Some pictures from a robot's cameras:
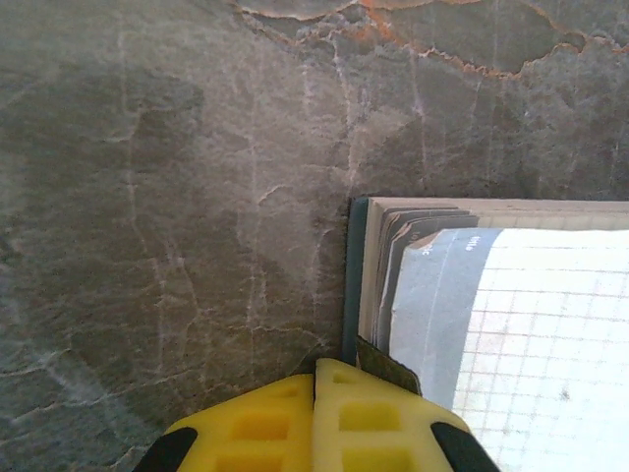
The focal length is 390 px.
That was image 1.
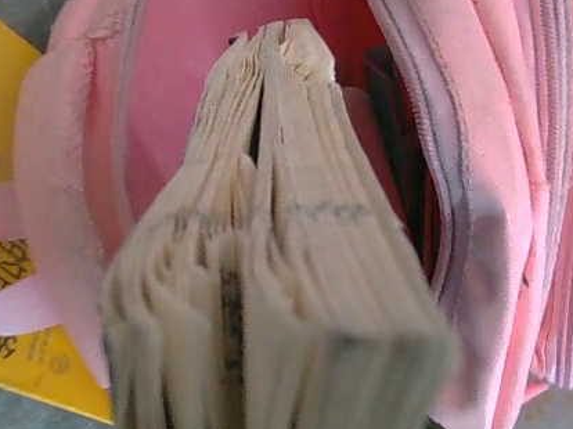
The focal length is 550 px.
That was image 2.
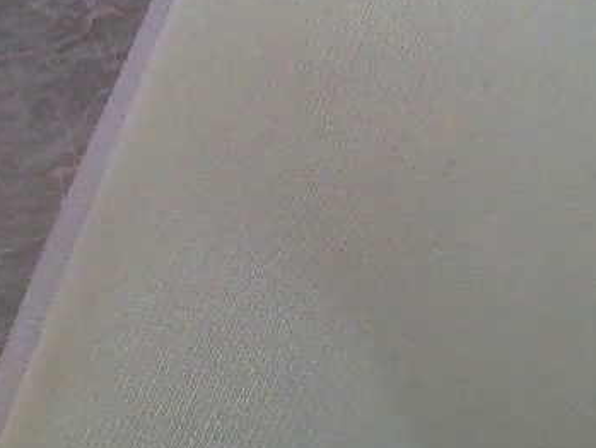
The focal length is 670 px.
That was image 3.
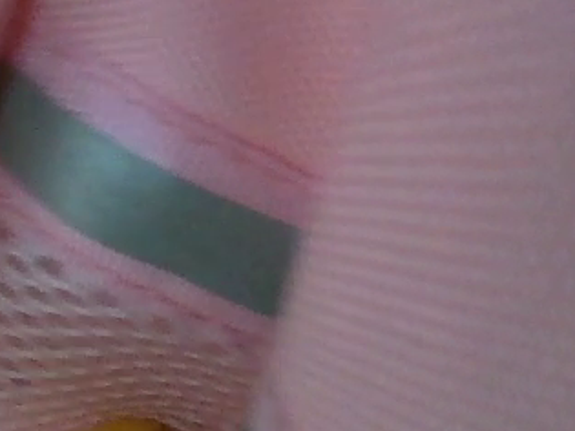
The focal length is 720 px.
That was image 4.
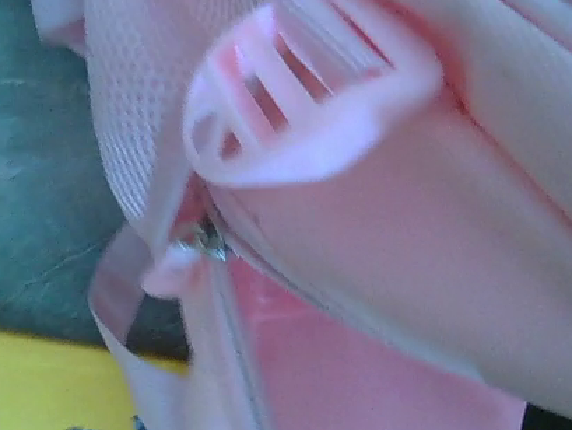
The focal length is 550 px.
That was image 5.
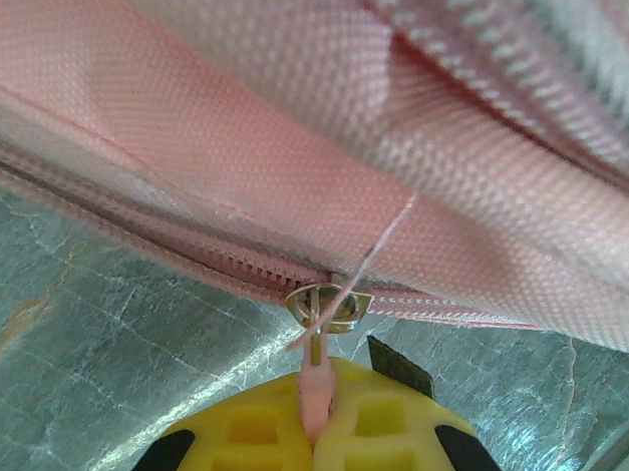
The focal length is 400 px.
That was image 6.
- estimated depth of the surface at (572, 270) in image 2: 0.21 meters
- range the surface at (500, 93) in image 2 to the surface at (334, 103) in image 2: 0.11 meters
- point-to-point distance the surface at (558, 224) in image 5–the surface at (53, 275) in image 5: 0.20 meters
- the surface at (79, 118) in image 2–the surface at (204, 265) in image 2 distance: 0.13 meters
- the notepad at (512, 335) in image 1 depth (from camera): 0.08 meters
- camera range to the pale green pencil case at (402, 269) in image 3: 0.07 meters
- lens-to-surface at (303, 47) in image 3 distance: 0.07 meters
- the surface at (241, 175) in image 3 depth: 0.07 meters
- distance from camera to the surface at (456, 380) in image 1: 0.08 meters
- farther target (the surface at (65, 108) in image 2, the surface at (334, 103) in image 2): the surface at (65, 108) in image 2
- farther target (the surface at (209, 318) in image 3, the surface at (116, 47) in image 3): the surface at (116, 47) in image 3
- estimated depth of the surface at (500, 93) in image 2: 0.17 meters
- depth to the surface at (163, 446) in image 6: 0.06 meters
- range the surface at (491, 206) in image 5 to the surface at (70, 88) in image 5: 0.20 meters
